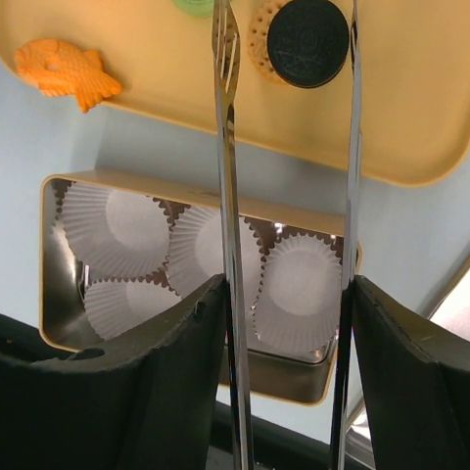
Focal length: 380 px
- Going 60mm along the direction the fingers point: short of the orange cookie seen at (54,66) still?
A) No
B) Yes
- B
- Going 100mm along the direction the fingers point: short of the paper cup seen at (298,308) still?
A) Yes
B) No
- B
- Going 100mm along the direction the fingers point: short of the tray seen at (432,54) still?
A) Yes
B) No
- A
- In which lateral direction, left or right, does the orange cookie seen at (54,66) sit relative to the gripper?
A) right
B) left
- B
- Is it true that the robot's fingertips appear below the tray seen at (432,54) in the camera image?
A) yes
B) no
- A
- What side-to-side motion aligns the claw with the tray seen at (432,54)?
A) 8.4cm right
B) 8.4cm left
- A
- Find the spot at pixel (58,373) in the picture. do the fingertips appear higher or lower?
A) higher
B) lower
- A
